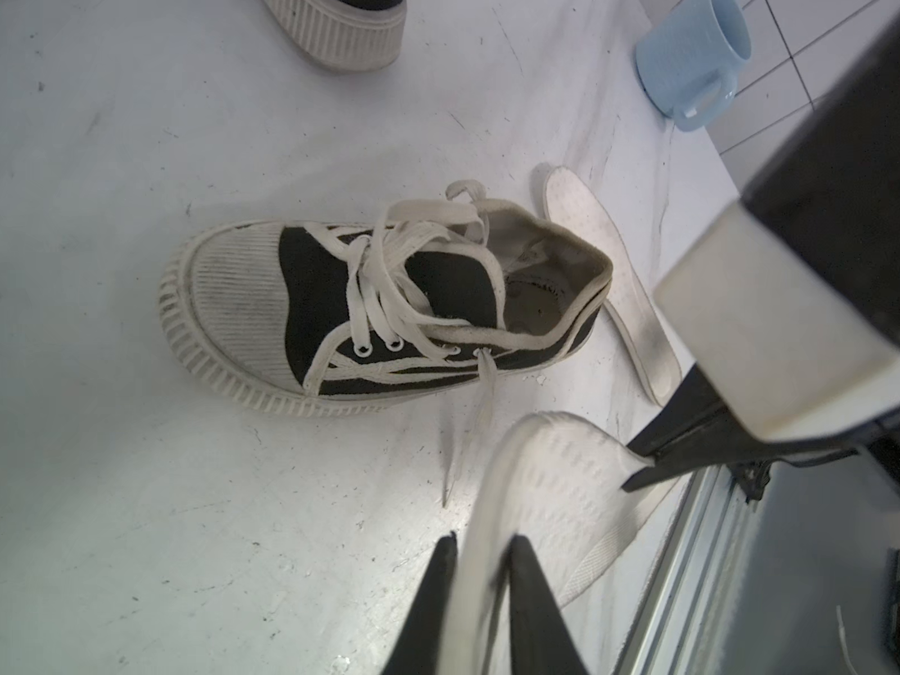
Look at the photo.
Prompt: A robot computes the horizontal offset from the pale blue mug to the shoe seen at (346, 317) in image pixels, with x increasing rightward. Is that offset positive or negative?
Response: negative

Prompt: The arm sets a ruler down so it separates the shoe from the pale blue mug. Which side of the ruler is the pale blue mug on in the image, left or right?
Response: right

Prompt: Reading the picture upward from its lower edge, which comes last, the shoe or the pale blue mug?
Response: the pale blue mug

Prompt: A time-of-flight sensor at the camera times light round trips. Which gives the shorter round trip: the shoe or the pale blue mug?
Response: the shoe

